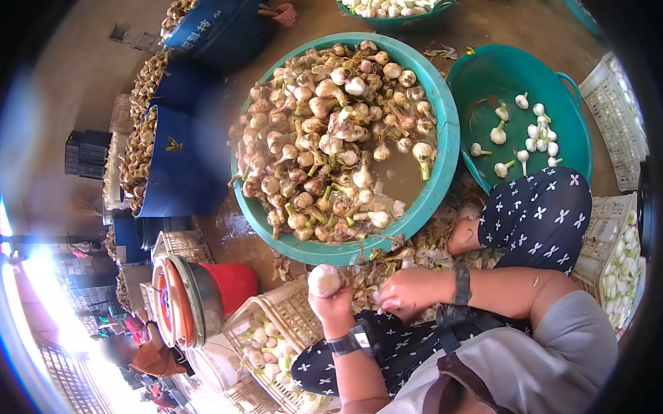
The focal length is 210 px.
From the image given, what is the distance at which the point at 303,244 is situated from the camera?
65.2cm

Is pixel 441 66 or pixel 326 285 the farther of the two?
pixel 441 66

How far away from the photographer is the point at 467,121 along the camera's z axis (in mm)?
569

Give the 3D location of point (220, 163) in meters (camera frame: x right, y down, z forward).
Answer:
(-0.772, -0.307, 1.322)

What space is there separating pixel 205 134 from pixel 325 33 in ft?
3.151

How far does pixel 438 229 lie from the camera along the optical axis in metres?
0.543

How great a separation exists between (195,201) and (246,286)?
0.687m

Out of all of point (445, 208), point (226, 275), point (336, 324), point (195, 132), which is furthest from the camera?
point (195, 132)

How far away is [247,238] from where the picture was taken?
39.15 inches

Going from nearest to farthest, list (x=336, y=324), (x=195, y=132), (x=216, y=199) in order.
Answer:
(x=336, y=324), (x=195, y=132), (x=216, y=199)

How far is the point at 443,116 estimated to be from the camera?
1.464 feet

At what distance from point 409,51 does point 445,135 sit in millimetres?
279

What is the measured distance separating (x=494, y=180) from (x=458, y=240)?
261 mm

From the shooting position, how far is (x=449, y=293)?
0.886 ft

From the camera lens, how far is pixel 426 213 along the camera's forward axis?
45.8 cm

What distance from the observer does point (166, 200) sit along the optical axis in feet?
2.905

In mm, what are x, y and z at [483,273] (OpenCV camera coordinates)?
(249, 107, 273)

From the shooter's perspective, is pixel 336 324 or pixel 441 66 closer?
pixel 336 324

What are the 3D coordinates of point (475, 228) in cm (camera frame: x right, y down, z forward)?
(35.1, 5.2, 43.4)

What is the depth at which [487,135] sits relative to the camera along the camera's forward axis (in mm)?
553

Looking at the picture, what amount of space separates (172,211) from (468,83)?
1.449 metres

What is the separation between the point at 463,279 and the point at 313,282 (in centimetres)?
26.0

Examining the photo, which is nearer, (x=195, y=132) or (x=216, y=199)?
(x=195, y=132)
